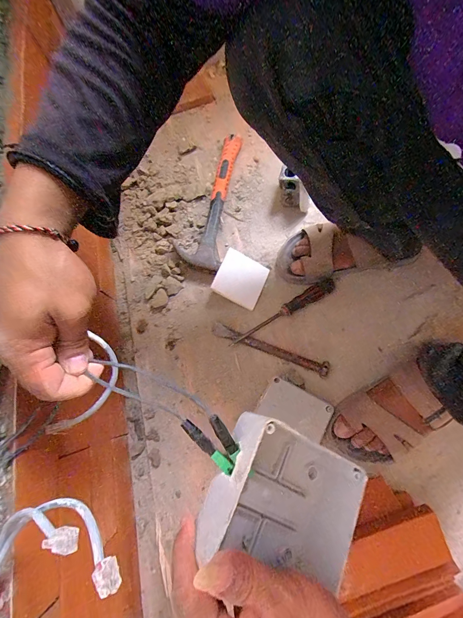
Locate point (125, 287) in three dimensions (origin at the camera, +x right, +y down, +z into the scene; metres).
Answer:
(-0.200, -0.041, 0.546)

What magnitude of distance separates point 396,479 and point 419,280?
1.099ft

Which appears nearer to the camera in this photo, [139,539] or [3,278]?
[3,278]

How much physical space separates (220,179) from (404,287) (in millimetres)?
403

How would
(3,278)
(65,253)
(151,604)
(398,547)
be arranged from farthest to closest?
(151,604) > (398,547) > (65,253) > (3,278)

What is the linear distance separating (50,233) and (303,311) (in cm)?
40.1

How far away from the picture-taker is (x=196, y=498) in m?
0.438

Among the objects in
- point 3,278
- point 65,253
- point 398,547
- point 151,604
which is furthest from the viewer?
point 151,604

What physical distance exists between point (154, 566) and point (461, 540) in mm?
439

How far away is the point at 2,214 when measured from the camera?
319 millimetres

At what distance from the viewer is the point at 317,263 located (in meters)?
0.507

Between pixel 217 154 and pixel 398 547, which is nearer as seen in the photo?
pixel 398 547

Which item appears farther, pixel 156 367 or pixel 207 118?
pixel 207 118

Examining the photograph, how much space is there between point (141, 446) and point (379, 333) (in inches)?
17.35

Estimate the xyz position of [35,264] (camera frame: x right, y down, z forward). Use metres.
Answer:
(-0.129, -0.030, 0.191)

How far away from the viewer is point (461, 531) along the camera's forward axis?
410 millimetres

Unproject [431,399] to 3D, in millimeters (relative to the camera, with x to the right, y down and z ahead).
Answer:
(276, 124, 398)

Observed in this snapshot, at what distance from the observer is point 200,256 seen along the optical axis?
1.717ft

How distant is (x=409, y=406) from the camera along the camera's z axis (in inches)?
15.99

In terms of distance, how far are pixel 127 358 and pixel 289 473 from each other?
0.357 m

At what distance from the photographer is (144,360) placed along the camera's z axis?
1.638ft

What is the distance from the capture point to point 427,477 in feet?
1.416

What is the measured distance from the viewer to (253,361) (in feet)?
1.599
